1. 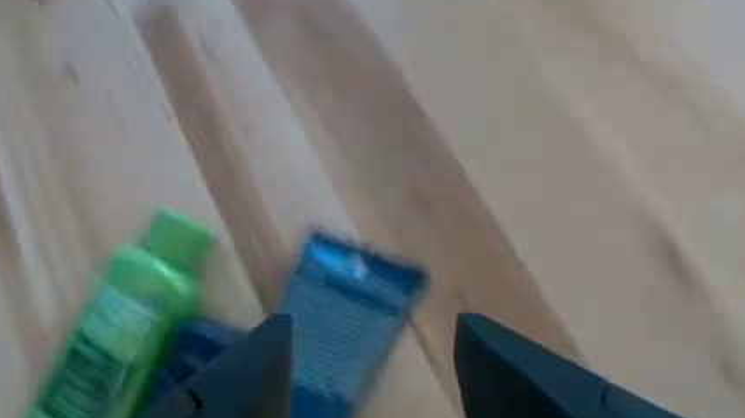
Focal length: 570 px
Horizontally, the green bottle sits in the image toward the left.
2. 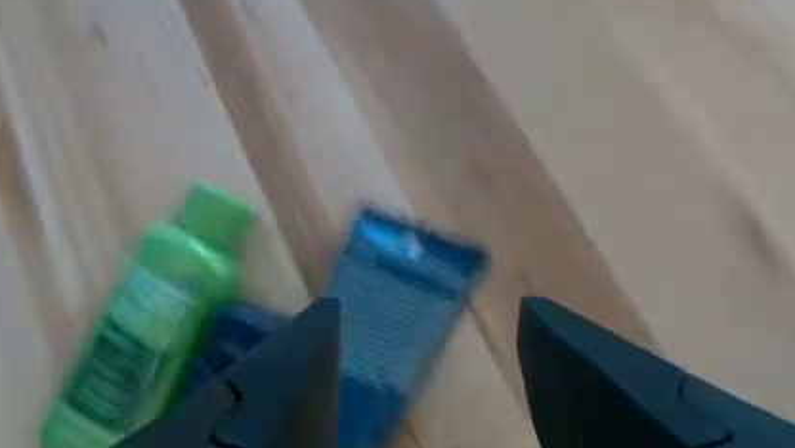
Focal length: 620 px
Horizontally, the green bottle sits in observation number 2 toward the left.
